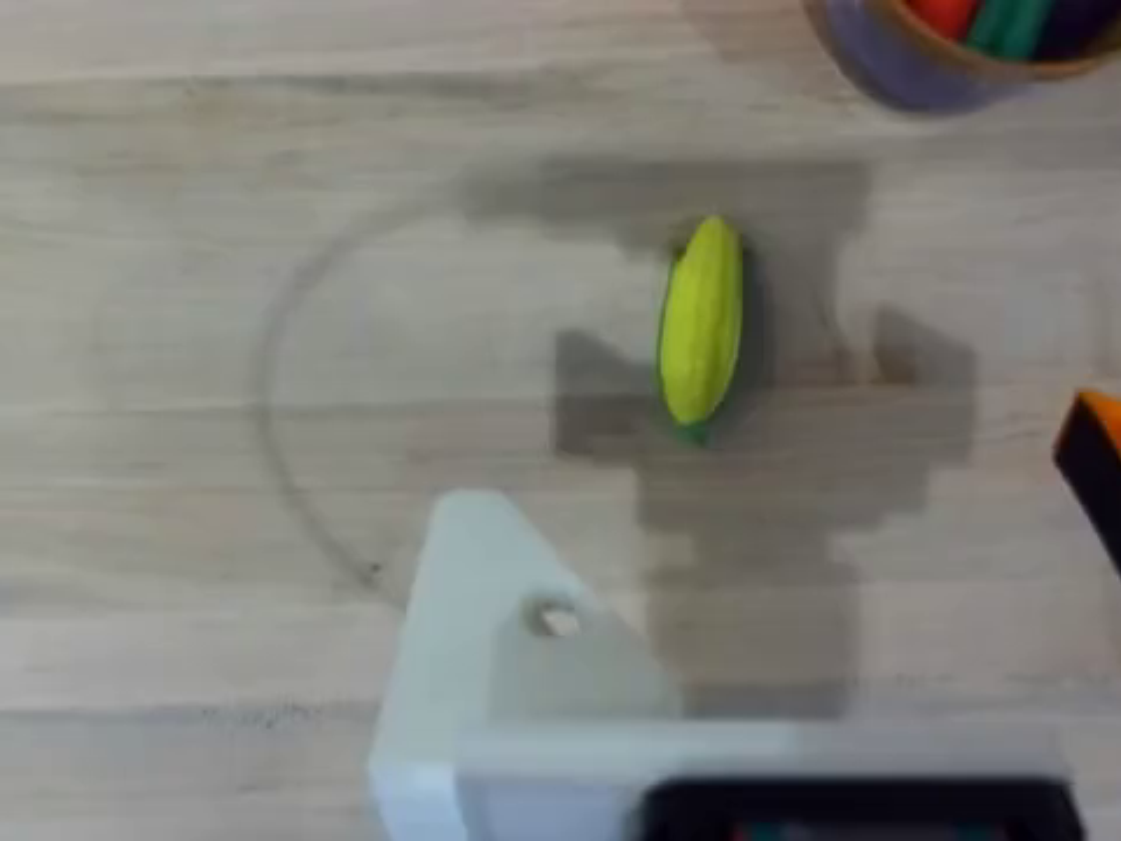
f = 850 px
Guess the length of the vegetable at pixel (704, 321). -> It comes to about 8.8cm.
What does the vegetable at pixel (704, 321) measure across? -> Close to 3.5cm.
